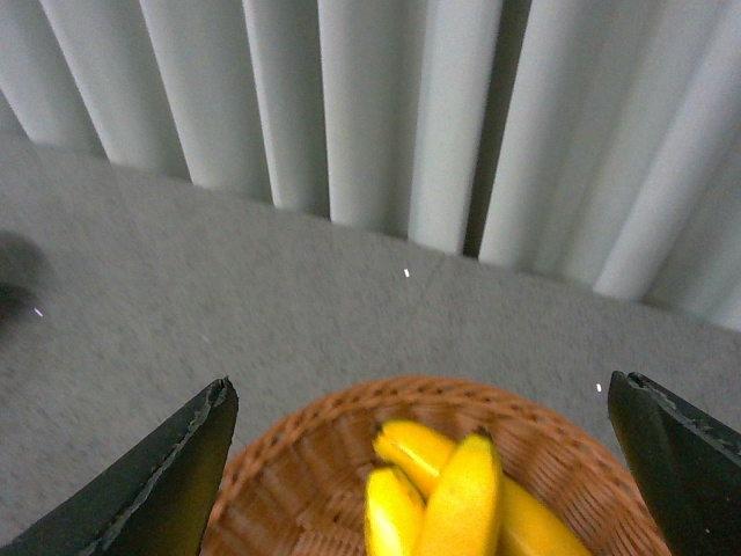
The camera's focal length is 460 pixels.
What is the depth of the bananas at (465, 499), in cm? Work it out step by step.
True span ~ 3.3 cm
Edge pixels: (433, 491), (502, 509)
Span in the image = sqrt((502 - 433)**2 + (509 - 491)**2) = 71 px
Depth = focal length * true span / span in the image = 460 * 3.3 / 71 = 21.4 cm
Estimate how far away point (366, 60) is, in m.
0.408
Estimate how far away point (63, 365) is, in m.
0.375
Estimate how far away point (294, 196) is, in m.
0.530
